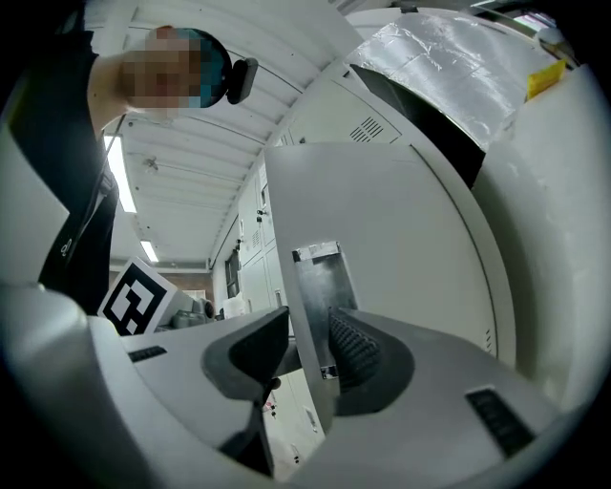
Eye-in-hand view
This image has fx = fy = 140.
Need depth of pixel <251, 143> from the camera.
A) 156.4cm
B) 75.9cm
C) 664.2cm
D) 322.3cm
A
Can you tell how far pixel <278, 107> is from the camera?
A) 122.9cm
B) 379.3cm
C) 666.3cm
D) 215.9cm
A
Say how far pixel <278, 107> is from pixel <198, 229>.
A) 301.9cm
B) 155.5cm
A
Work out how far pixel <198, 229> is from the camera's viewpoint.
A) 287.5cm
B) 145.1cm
A
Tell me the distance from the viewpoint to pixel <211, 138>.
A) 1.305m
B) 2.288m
A
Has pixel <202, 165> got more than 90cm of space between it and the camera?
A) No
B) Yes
B
